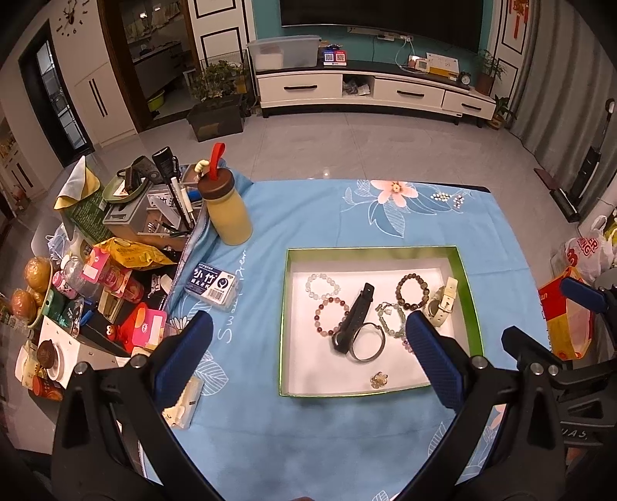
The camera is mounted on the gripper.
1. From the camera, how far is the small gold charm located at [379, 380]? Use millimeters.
282 mm.
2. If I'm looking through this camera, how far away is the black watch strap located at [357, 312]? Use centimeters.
32.2 cm.
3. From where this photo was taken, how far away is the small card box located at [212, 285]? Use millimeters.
357 mm.
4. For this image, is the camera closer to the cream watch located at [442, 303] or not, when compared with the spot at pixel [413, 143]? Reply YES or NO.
YES.
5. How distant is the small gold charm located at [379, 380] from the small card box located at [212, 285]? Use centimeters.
29.2 cm.
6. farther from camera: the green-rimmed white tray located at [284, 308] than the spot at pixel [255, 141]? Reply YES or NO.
NO.
